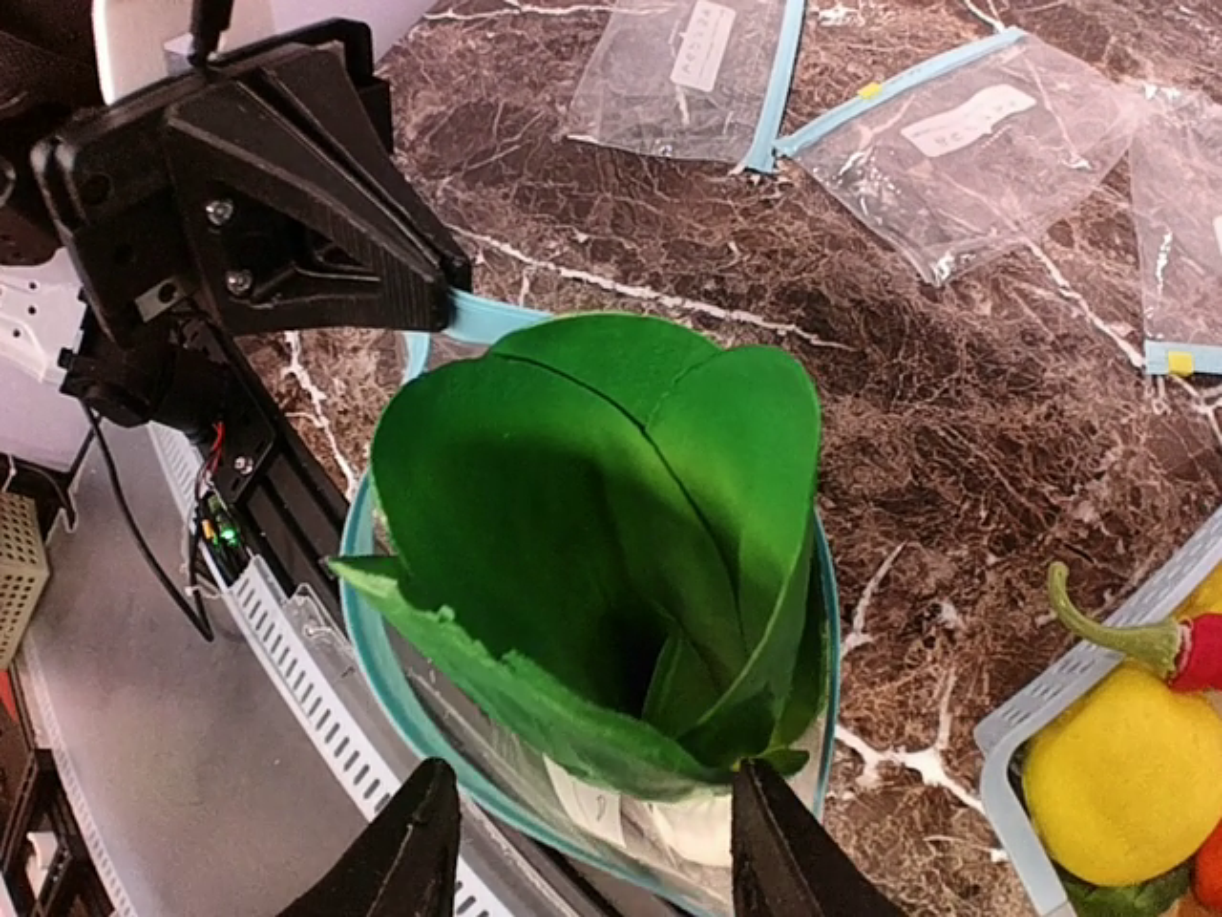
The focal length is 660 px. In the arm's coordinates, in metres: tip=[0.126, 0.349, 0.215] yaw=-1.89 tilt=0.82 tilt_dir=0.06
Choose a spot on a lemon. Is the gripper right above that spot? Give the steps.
Lemon: at (1121, 788)
Going straight down, the gripper lands at: (763, 700)
Gap right in the image: about 0.125 m
Gap up in the image: about -0.032 m
Image right, in the arm's axes = (cos(yaw), sin(yaw)) = (cos(-1.89), sin(-1.89)) = (-0.314, -0.949)
Image up, in the arm's axes = (-sin(yaw), cos(yaw)) = (0.949, -0.314)
Move = gap right * image right + gap up * image up = 0.125 * (-0.314, -0.949) + (-0.032) * (0.949, -0.314) = (-0.070, -0.109) m
Target = tip + move = (0.126, 0.349) + (-0.070, -0.109) = (0.056, 0.240) m
Distance to move = sqrt((-0.070)^2 + (-0.109)^2) = 0.130 m
Lined up (within 0.02 m)? 0.130 >= 0.02, so no
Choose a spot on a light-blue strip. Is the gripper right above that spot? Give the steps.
Light-blue strip: at (957, 58)
Going straight down, the gripper lands at: (763, 700)
Gap right in the image: about 0.165 m
Gap up in the image: about 0.349 m
Image right, in the arm's axes = (cos(yaw), sin(yaw)) = (cos(-1.89), sin(-1.89)) = (-0.314, -0.949)
Image up, in the arm's axes = (-sin(yaw), cos(yaw)) = (0.949, -0.314)
Move = gap right * image right + gap up * image up = 0.165 * (-0.314, -0.949) + 0.349 * (0.949, -0.314) = (0.279, -0.266) m
Target = tip + move = (0.126, 0.349) + (0.279, -0.266) = (0.405, 0.083) m
Distance to move = sqrt(0.279^2 + (-0.266)^2) = 0.385 m
Lined up (within 0.02 m)? 0.385 >= 0.02, so no
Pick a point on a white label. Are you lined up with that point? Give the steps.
White label: at (957, 128)
Going straight down, the gripper lands at: (763, 700)
Gap right in the image: about 0.141 m
Gap up in the image: about 0.280 m
Image right, in the arm's axes = (cos(yaw), sin(yaw)) = (cos(-1.89), sin(-1.89)) = (-0.314, -0.949)
Image up, in the arm's axes = (-sin(yaw), cos(yaw)) = (0.949, -0.314)
Move = gap right * image right + gap up * image up = 0.141 * (-0.314, -0.949) + 0.280 * (0.949, -0.314) = (0.221, -0.222) m
Target = tip + move = (0.126, 0.349) + (0.221, -0.222) = (0.347, 0.127) m
Distance to move = sqrt(0.221^2 + (-0.222)^2) = 0.313 m
Lined up (within 0.02 m)? 0.313 >= 0.02, so no
